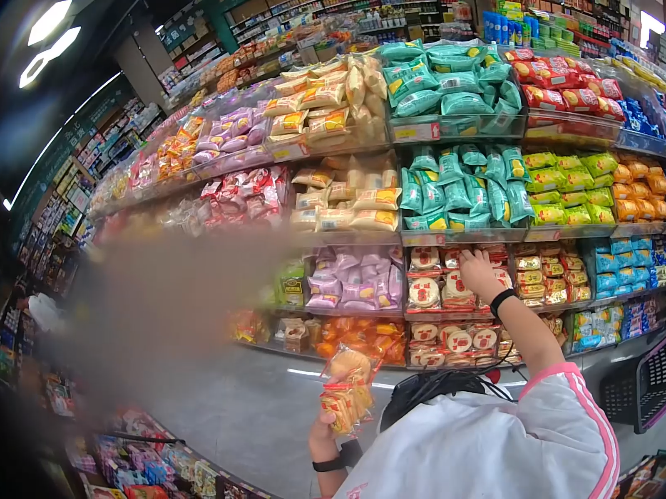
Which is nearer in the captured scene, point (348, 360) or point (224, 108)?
point (348, 360)

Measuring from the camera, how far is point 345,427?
1.123 feet

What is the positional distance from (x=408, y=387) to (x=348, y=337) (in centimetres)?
37.1

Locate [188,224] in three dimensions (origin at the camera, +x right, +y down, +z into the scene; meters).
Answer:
(-0.493, -0.077, 0.773)

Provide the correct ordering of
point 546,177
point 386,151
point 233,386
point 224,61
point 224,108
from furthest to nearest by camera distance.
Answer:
point 224,61, point 233,386, point 224,108, point 386,151, point 546,177

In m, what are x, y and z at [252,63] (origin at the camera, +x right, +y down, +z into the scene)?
(-0.838, -1.781, 1.925)

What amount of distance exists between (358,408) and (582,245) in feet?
2.658

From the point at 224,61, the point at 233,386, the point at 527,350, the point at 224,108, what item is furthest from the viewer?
the point at 224,61

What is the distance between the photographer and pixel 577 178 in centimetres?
37.1

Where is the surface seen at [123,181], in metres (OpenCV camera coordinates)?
(-1.052, -0.310, 0.924)

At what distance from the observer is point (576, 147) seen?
15.21 inches

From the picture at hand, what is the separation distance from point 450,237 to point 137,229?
4.130 feet

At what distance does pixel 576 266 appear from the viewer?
0.503 metres

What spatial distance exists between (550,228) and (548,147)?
218 mm

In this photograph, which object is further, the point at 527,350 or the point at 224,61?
the point at 224,61

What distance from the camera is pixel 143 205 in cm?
108.3

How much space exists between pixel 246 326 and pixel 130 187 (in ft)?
2.691

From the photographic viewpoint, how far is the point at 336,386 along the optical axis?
386mm

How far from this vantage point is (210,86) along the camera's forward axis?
2203mm

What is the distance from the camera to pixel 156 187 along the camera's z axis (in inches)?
31.45

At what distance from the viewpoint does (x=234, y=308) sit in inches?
40.39

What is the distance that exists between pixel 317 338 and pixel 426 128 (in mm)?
767
